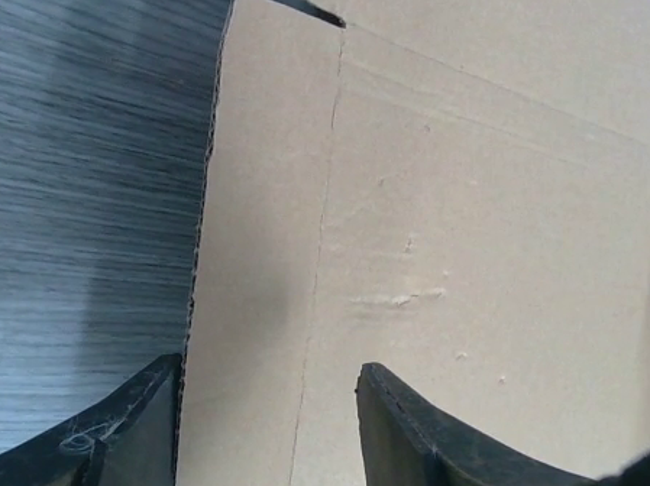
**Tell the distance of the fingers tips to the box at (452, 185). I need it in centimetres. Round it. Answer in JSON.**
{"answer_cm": 11}

